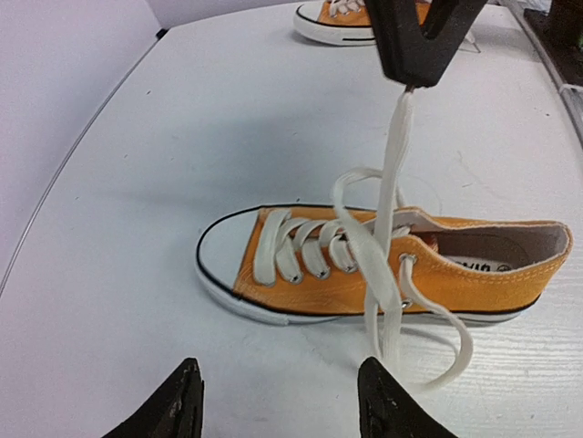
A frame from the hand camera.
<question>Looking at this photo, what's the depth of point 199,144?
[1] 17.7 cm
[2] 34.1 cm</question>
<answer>2</answer>
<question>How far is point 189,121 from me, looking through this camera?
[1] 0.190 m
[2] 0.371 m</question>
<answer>2</answer>
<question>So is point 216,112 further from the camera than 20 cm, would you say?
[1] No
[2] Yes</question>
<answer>2</answer>
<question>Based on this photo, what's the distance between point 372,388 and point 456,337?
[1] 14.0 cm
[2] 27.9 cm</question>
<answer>1</answer>
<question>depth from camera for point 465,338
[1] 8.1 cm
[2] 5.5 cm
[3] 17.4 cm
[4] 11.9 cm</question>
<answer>3</answer>
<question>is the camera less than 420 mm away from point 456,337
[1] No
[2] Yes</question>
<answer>2</answer>
